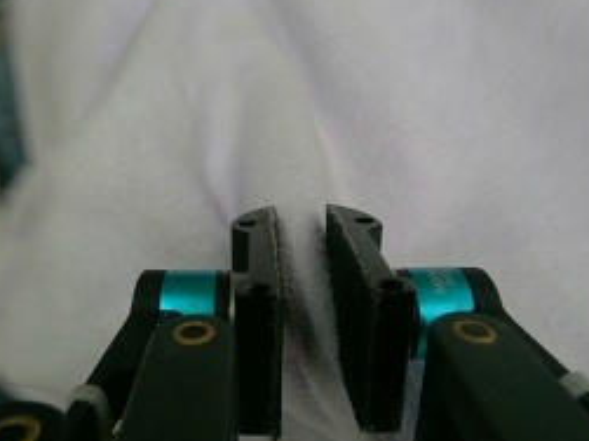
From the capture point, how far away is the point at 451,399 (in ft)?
0.21

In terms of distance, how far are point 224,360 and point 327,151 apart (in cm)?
11.5

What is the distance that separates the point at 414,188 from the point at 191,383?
123 millimetres

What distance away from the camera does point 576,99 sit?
0.610 ft

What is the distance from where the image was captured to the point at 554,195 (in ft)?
0.56

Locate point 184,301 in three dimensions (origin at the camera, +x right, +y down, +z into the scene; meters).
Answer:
(-0.018, 0.013, 0.081)

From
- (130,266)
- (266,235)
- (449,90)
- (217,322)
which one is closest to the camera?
(217,322)

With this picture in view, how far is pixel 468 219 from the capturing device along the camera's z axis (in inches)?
6.52

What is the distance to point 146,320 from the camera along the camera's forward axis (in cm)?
7.8

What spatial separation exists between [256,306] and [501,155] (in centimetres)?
12.7

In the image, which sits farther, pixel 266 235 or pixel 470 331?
pixel 266 235

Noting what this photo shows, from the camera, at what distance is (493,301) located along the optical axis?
0.08 metres

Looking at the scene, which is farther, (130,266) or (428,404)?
(130,266)

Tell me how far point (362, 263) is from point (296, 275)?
0.125ft

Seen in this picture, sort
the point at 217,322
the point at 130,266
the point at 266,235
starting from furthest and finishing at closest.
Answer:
the point at 130,266, the point at 266,235, the point at 217,322

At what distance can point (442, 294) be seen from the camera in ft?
0.28

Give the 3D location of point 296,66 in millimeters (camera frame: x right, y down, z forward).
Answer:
(0, -55, 186)

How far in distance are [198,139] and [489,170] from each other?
96 millimetres

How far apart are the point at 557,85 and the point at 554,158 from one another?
2.9 centimetres

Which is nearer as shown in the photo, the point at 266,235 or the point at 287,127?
the point at 266,235

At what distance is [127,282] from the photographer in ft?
0.50

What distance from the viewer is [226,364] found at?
6.3 cm

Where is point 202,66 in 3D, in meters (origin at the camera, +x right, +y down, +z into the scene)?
(-0.033, -0.055, 0.181)
